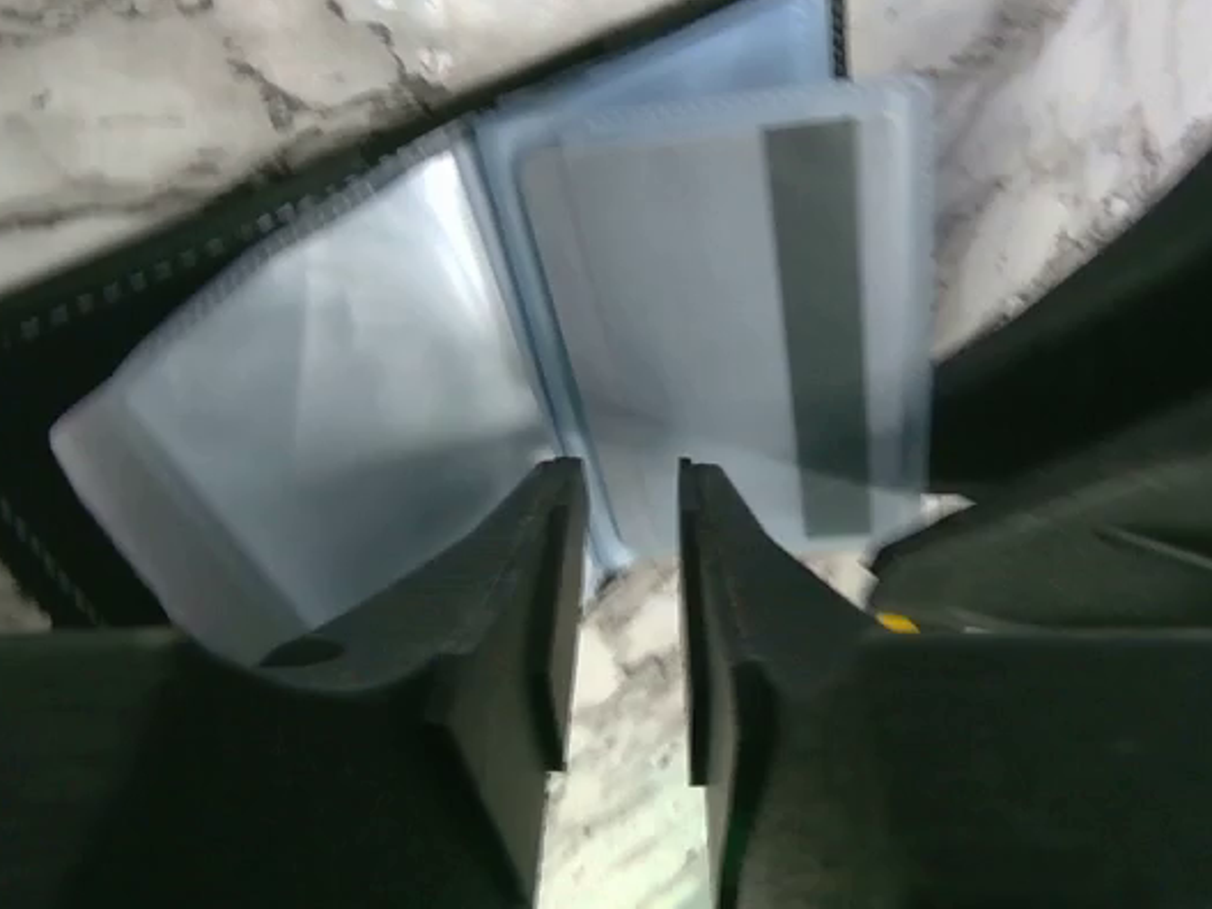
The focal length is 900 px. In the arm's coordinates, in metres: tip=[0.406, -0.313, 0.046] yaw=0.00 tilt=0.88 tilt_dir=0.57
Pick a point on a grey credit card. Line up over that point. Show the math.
Grey credit card: at (710, 299)
Going straight down, the gripper lands at: (590, 460)
Gap right in the image ≈ 0.011 m
Gap up in the image ≈ 0.031 m
Image right, in the arm's axes = (cos(yaw), sin(yaw)) = (cos(0.00), sin(0.00)) = (1.000, 0.000)
Image up, in the arm's axes = (-sin(yaw), cos(yaw)) = (0.000, 1.000)
Move = gap right × image right + gap up × image up = 0.011 × (1.000, 0.000) + 0.031 × (0.000, 1.000) = (0.011, 0.031) m
Goal = tip + move = (0.406, -0.313) + (0.011, 0.031) = (0.417, -0.282) m
Distance to move = √(0.011² + 0.031²) = 0.033 m
Lined up before moving (within 0.02 m)? 0.033 ≥ 0.02, so no
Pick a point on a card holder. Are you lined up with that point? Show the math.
Card holder: at (299, 384)
Going straight down, the gripper lands at: (590, 460)
Gap right in the image ≈ -0.045 m
Gap up in the image ≈ 0.029 m
Image right, in the arm's axes = (cos(yaw), sin(yaw)) = (cos(0.00), sin(0.00)) = (1.000, 0.000)
Image up, in the arm's axes = (-sin(yaw), cos(yaw)) = (0.000, 1.000)
Move = gap right × image right + gap up × image up = -0.045 × (1.000, 0.000) + 0.029 × (0.000, 1.000) = (-0.045, 0.029) m
Goal = tip + move = (0.406, -0.313) + (-0.045, 0.029) = (0.361, -0.284) m
Distance to move = √((-0.045)² + 0.029²) = 0.054 m
Lined up (within 0.02 m)? 0.054 ≥ 0.02, so no
